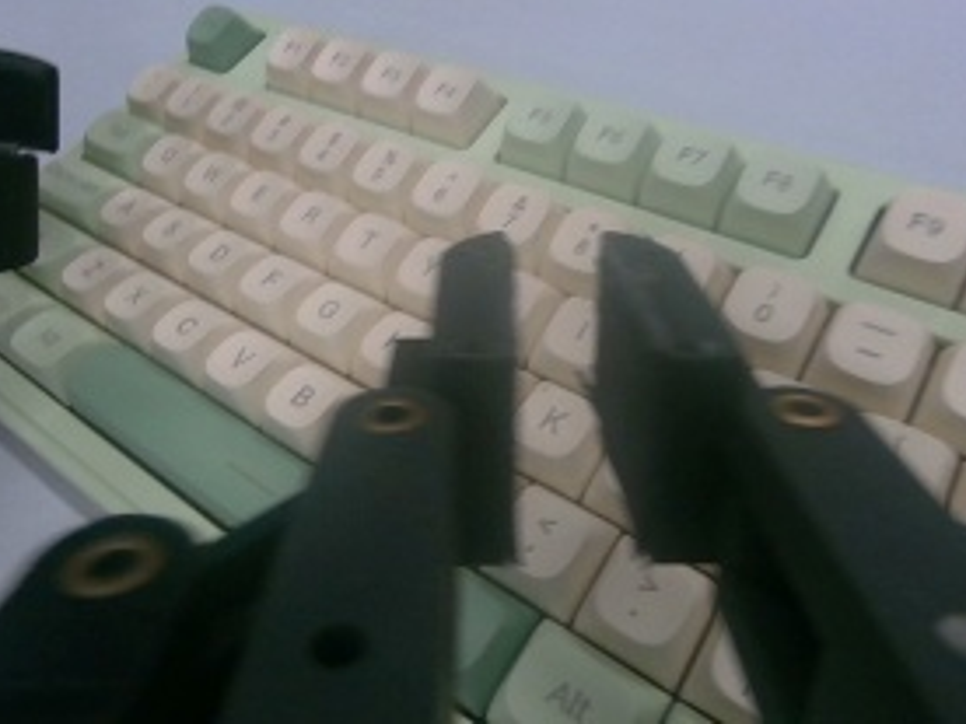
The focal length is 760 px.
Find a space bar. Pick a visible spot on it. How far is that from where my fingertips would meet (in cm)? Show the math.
Where the fingertips would meet: at (559, 348), depth ≈ 11.2 cm
Space bar: at (225, 466), depth ≈ 14.5 cm
Forward = object depth - fingertip depth = 14.5 - 11.2 = 3.3 cm
Right of the fingertips ≈ -6.1 cm
Down from the fingertips ≈ 2.5 cm
Straight-line distance = √(forward² + right² + down²) = √(3.3² + (-6.1)² + 2.5²) = 7.4 cm
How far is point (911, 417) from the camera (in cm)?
12.7
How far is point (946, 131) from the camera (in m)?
0.206
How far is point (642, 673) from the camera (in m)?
0.113
